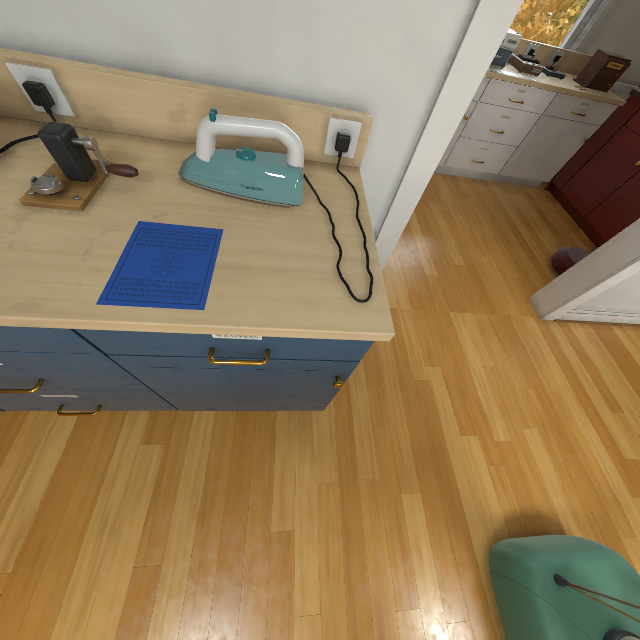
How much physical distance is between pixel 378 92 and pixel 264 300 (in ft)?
2.053

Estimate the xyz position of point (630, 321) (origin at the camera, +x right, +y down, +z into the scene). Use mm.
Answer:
(2055, 10, 1708)

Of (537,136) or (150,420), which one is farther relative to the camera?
(537,136)

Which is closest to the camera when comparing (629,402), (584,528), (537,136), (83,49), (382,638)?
(83,49)

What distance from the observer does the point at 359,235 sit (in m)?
0.588

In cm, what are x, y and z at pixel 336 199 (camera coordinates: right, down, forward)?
(4.1, -30.2, 64.7)

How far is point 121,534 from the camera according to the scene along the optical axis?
0.832 metres

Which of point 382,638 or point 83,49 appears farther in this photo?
point 382,638

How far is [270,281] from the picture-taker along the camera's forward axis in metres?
0.479

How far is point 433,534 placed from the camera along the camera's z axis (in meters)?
0.961

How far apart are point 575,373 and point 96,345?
212.1 cm

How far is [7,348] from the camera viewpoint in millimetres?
491

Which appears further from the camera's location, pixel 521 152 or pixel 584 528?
pixel 521 152

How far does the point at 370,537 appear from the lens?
927mm

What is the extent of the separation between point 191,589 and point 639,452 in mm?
2025

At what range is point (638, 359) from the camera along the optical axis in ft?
5.218

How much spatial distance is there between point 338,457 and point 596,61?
3295 millimetres

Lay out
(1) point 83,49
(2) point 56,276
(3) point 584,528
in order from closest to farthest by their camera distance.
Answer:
(2) point 56,276 → (1) point 83,49 → (3) point 584,528

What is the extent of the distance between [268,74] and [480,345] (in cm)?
151.7

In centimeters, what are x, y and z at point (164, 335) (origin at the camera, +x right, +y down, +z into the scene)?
(-28.4, 2.8, 47.1)

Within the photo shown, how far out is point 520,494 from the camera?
3.545 ft

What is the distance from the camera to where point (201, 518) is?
0.883 metres

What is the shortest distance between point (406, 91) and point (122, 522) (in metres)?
1.528
